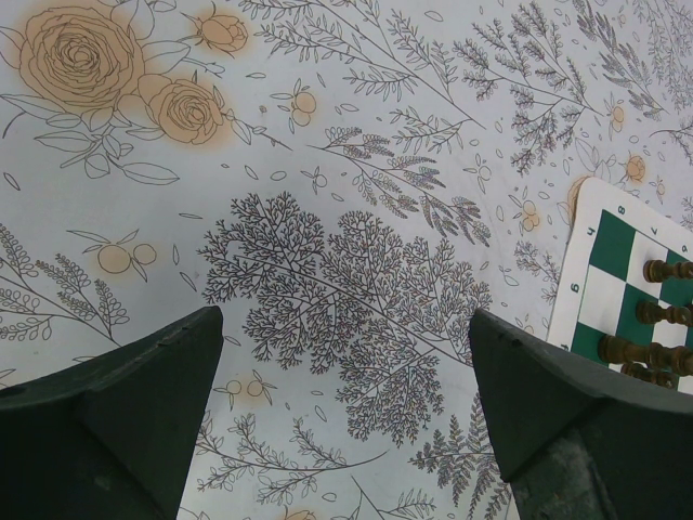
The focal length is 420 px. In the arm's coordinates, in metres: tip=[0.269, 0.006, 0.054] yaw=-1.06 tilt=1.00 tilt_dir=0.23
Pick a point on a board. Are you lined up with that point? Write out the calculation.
Board: pixel (619, 233)
Going straight down, the gripper lands at: (304, 313)
Gap right in the picture ~ 0.214 m
Gap up in the picture ~ 0.050 m
Picture right, in the arm's axes = (cos(yaw), sin(yaw)) = (cos(-1.06), sin(-1.06)) = (0.489, -0.872)
Picture up, in the arm's axes = (-sin(yaw), cos(yaw)) = (0.872, 0.489)
Move = gap right * picture right + gap up * picture up = 0.214 * (0.489, -0.872) + 0.050 * (0.872, 0.489) = (0.148, -0.162) m
Goal = tip + move = (0.269, 0.006) + (0.148, -0.162) = (0.417, -0.156) m
Length of the move = sqrt(0.148**2 + (-0.162)**2) = 0.219 m
Lined up (within 0.02 m)? 0.219 >= 0.02, so no
